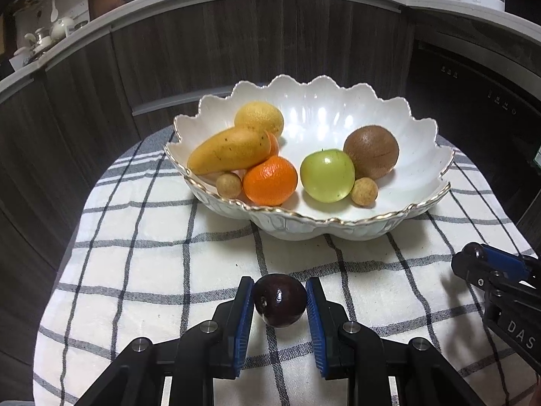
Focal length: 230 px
Measure the straight-line distance from the bowl near (321, 111) to the dark plum near (279, 296).
A. 28.0 cm
B. 4.2 cm
C. 14.9 cm
D. 7.9 cm
A. 28.0 cm
What depth would a depth sensor at the camera report for the lemon near (258, 115)?
A. 23.4 cm
B. 38.3 cm
C. 14.3 cm
A. 23.4 cm
In this image, is the dark plum near (279, 296) narrower than 1 cm?
A. Yes
B. No
B. No
Can you tell me whether the bowl or the cloth near (153, 263) is closer to the camera?
A. the cloth
B. the bowl
A. the cloth
